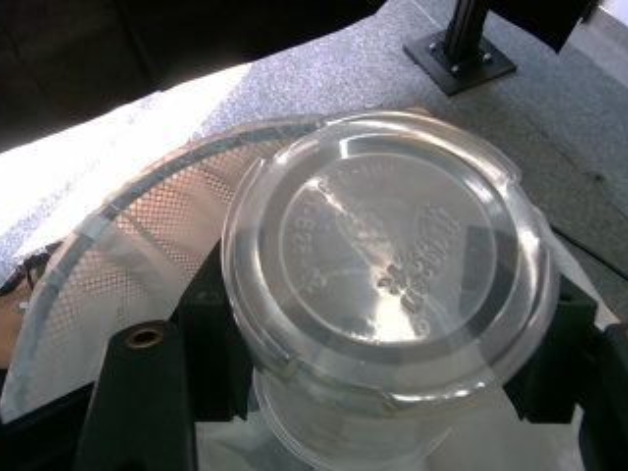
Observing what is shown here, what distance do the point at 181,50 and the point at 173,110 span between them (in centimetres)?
38.9

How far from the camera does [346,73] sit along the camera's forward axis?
4.984 ft

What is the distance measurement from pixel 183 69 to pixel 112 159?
42.1cm

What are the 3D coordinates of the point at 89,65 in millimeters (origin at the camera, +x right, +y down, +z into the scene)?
(-540, -409, 1036)

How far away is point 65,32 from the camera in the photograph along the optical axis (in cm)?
95.9

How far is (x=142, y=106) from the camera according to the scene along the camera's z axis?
1484 millimetres

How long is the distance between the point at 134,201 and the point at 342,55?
1515 mm

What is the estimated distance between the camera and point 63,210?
129.6 centimetres

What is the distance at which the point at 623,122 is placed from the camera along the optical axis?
1.346m

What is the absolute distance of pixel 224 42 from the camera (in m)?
1.149

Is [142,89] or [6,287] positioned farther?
[142,89]

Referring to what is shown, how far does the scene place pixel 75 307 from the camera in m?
0.195

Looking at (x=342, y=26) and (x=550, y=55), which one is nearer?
(x=342, y=26)

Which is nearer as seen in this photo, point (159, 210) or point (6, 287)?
point (159, 210)

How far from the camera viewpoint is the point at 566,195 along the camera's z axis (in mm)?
1225

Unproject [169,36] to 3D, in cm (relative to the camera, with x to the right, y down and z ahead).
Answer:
(-35.8, -49.5, 106.5)

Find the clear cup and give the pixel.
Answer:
[389, 273]

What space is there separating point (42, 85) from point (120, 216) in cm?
105.0
